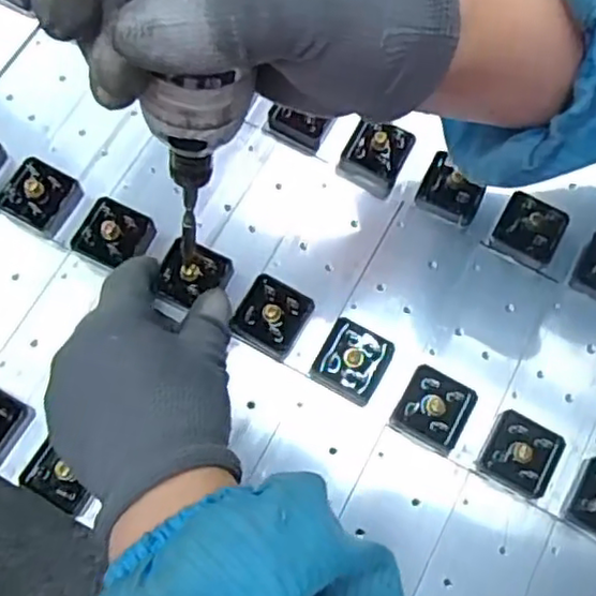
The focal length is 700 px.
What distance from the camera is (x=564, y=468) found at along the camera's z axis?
1.218ft

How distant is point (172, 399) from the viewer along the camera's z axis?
0.975 feet

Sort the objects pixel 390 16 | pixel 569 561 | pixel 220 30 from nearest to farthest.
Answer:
pixel 220 30
pixel 390 16
pixel 569 561

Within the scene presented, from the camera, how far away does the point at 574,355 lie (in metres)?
0.39

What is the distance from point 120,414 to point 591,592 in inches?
9.82

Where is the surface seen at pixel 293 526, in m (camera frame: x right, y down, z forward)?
(-0.002, 0.077, 0.236)

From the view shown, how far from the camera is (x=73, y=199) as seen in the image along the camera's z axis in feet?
1.36

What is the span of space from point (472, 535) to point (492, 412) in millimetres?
65

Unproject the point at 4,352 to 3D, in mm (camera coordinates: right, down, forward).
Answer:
(-159, 30, 388)

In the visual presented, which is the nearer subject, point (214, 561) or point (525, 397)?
point (214, 561)

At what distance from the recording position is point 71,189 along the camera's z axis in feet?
1.33

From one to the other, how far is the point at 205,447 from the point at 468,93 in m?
0.17

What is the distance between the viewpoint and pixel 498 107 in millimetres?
278

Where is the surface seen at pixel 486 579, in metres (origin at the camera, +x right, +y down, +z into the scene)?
(0.095, 0.143, 0.355)

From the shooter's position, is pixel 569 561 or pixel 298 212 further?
pixel 298 212

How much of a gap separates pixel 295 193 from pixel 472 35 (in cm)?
18.6

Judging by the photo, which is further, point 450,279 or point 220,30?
point 450,279

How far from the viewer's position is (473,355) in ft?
1.27

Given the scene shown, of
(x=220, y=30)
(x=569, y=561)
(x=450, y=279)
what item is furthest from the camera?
(x=450, y=279)

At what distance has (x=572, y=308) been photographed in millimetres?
395

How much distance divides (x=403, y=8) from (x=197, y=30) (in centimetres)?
7.4

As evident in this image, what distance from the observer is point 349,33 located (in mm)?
207

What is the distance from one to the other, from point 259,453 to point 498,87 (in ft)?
0.71
